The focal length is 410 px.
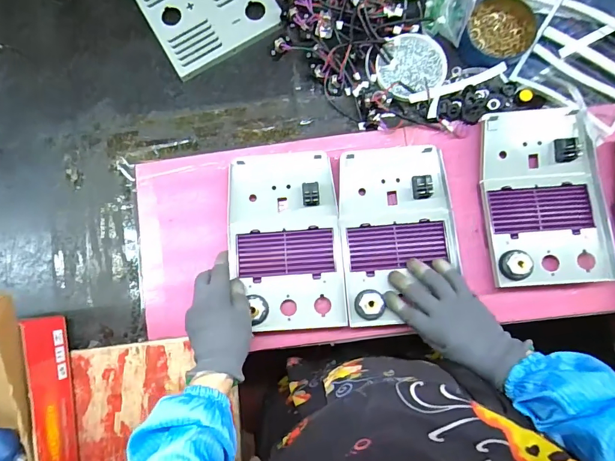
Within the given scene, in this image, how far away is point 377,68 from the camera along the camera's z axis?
1.970ft

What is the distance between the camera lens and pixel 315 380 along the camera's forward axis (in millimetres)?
502

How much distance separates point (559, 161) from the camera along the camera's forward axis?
56.7 cm

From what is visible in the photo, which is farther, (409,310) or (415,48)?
(415,48)

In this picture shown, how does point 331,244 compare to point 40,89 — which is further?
point 40,89

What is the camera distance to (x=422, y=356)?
62.7 centimetres

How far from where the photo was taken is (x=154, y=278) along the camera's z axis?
1.857ft

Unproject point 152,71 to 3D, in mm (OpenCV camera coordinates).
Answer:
(-234, -240, 609)

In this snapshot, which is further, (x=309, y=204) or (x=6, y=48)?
(x=6, y=48)

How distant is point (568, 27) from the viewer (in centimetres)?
61.5

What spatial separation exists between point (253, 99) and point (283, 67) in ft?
0.223

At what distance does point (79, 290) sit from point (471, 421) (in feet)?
1.715

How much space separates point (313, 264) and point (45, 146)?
1.450 ft

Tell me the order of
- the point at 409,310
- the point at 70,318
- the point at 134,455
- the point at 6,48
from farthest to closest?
1. the point at 6,48
2. the point at 70,318
3. the point at 409,310
4. the point at 134,455

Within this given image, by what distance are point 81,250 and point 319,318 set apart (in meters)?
0.356

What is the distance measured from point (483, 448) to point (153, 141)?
55.2 centimetres

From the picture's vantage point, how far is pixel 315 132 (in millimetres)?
602

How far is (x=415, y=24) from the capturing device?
23.79 inches

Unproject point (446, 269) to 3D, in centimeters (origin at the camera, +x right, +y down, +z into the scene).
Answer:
(17.7, 5.0, 52.4)

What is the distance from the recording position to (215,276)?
1.663 ft

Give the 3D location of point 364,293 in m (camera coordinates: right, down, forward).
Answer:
(0.074, 0.082, 0.530)

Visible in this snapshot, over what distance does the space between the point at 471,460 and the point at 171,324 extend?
16.23 inches

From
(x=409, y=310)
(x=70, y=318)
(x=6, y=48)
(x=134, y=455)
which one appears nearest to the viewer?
(x=134, y=455)
